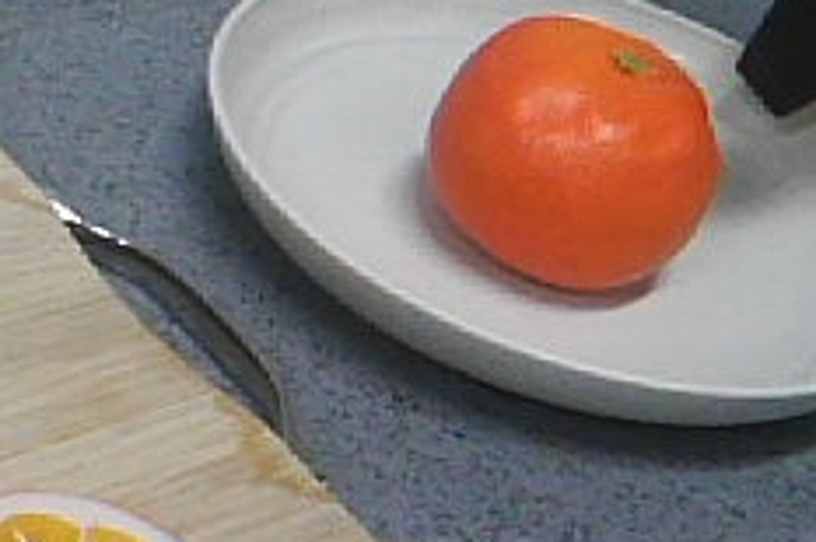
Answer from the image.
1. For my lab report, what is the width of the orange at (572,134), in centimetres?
My estimate is 7 cm.
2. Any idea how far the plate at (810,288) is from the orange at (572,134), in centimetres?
Just about 10 cm.
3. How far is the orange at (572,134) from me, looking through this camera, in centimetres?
Somewhere near 40 cm.
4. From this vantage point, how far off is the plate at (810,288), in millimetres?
I'd say 460 mm.
